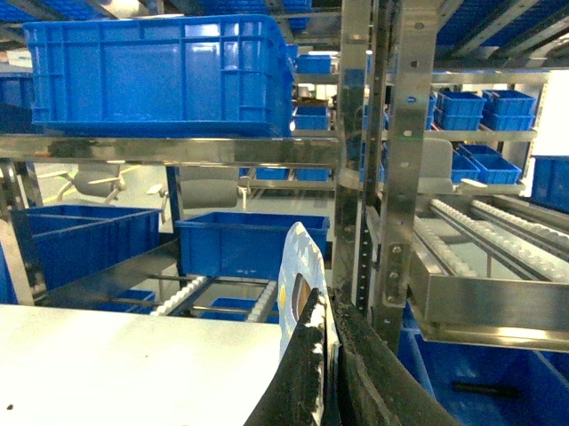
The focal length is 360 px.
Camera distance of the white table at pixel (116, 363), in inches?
22.7

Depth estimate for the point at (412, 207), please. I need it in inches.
23.9

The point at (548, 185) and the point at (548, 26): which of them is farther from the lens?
point at (548, 185)

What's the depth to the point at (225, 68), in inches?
21.4

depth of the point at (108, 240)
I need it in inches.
43.9

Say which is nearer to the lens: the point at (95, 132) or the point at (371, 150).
point at (95, 132)

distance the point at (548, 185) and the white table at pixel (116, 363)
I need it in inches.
50.8

